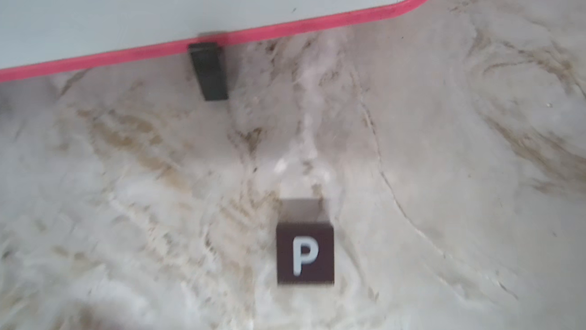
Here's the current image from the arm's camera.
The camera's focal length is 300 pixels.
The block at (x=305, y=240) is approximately twenty-nine millimetres in width.
